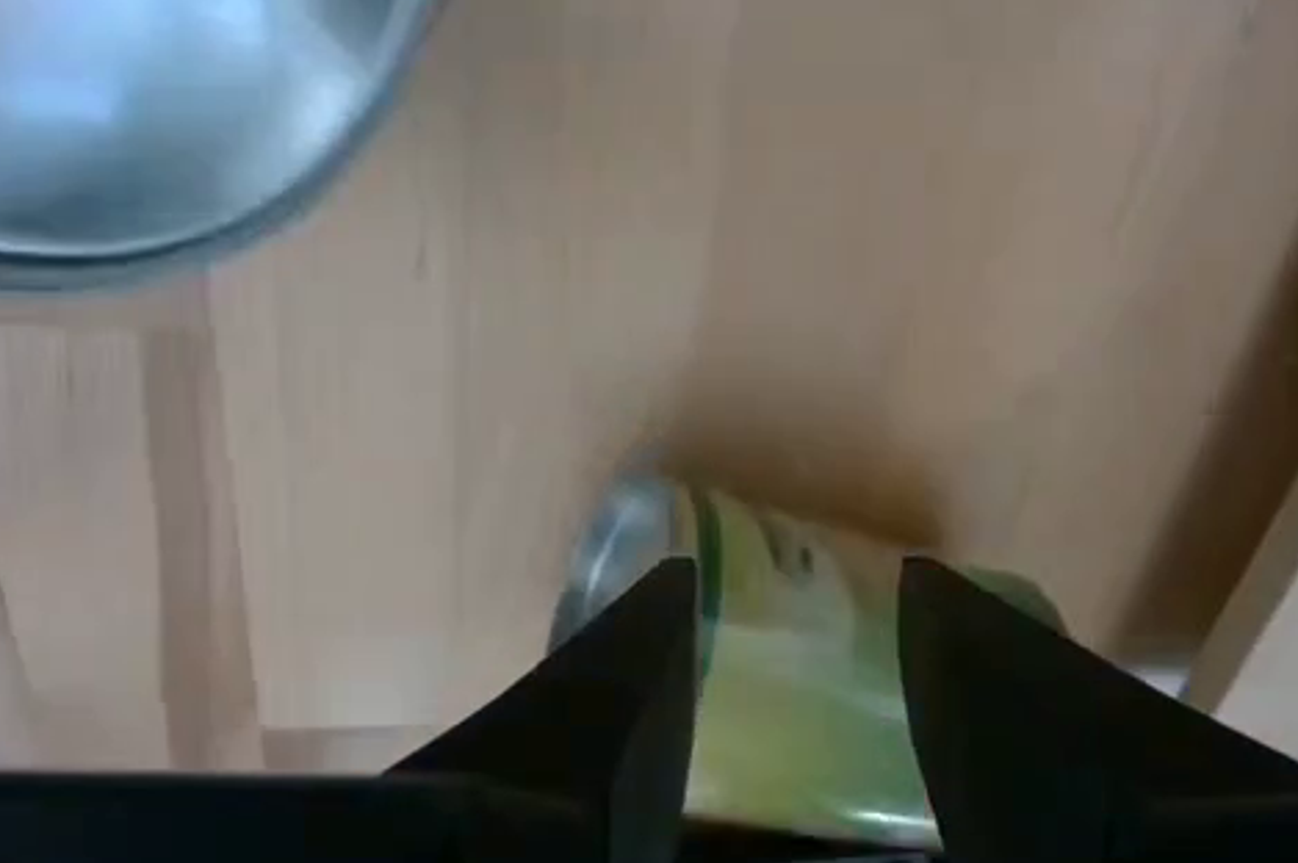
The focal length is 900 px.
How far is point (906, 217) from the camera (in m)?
0.190
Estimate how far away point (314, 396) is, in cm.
18.3
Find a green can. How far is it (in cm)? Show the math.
Pixel: (803, 767)
Endpoints: (725, 821), (800, 520)
Apparent size = sqrt((800 - 725)^2 + (821 - 520)^2) = 310 px
Real size ≈ 5.9 cm
Depth = focal length * real size / apparent size = 900 * 5.9 / 310 = 17.1 cm
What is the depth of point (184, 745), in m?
0.218
